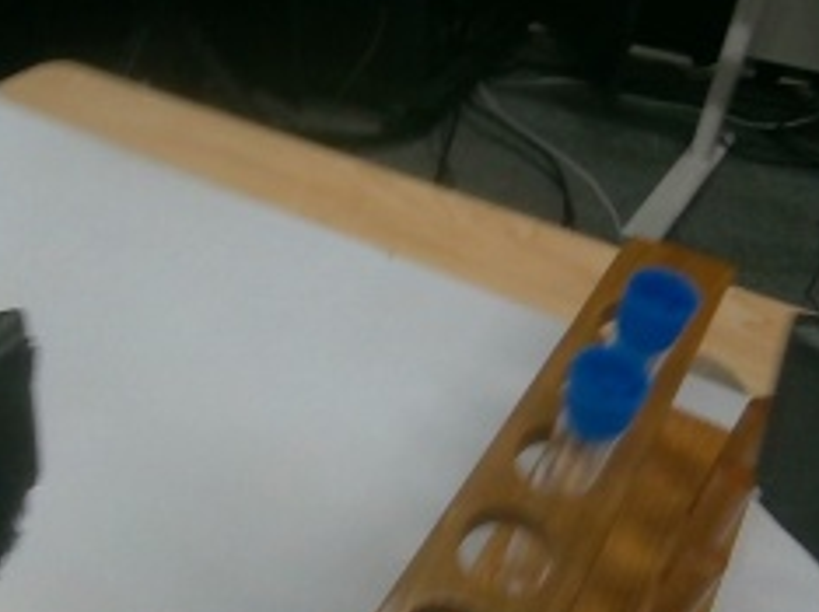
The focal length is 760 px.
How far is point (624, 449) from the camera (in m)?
0.194
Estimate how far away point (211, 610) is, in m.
0.254
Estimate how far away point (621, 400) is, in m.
0.159
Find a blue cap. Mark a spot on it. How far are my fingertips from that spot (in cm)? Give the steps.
Where the fingertips would meet: pixel (377, 344), depth ≈ 11.2 cm
Blue cap: pixel (610, 379), depth ≈ 16.4 cm
Forward = object depth − fingertip depth = 16.4 − 11.2 = 5.2 cm
Right of the fingertips ≈ 5.5 cm
Down from the fingertips ≈ 1.1 cm
Distance = √(forward² + right² + down²) = √(5.2² + 5.5² + 1.1²) = 7.6 cm
